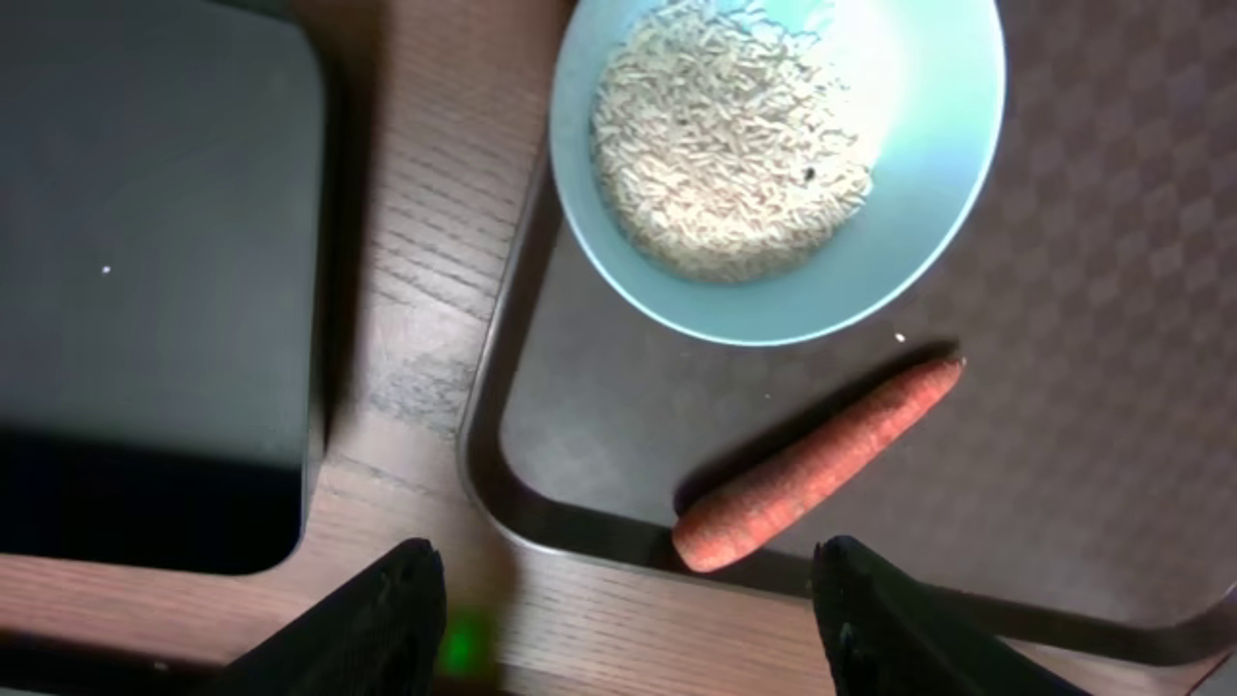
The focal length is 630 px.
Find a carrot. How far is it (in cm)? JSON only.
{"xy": [741, 515], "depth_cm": 24.1}
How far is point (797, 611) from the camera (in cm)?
30.2
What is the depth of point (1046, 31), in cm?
20.3
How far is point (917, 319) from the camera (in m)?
0.241
